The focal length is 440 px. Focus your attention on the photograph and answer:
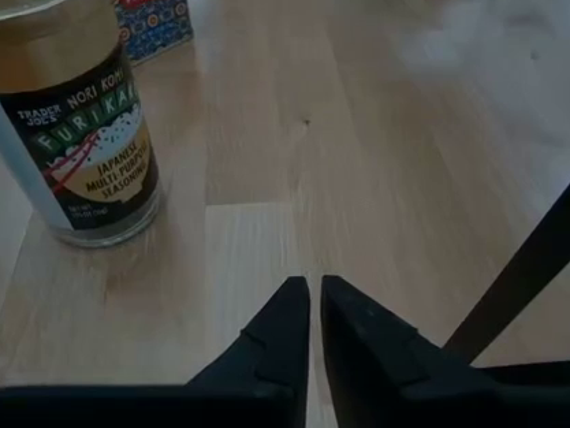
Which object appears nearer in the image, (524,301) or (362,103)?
(524,301)

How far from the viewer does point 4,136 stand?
15.8cm

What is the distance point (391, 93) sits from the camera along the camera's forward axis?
11.48 inches

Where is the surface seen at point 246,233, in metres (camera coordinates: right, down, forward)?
(-0.019, 0.009, 0.218)

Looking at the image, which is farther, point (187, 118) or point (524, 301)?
point (187, 118)

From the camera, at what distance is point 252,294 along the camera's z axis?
0.650 feet

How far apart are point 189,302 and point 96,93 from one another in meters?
0.093

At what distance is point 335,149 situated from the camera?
0.843ft

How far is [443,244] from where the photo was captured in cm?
22.0

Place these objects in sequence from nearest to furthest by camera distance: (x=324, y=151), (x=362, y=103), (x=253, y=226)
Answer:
(x=253, y=226), (x=324, y=151), (x=362, y=103)

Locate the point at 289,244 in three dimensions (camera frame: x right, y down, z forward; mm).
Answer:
(2, 15, 216)

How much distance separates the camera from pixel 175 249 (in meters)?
0.210

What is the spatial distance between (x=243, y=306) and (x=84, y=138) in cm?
9.5

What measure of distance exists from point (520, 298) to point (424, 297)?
9.2cm

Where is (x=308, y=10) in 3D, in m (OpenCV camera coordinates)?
(0.018, -0.160, 0.351)

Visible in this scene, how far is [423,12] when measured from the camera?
35.6 centimetres

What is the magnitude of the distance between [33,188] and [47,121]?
1.52 inches

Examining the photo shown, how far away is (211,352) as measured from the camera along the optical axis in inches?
7.13

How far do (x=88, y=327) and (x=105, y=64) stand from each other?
107 mm

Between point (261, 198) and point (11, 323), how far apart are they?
0.127m

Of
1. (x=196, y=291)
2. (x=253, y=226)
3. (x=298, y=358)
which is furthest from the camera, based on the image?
(x=253, y=226)

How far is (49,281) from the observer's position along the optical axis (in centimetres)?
19.7

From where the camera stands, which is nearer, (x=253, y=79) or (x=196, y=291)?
(x=196, y=291)
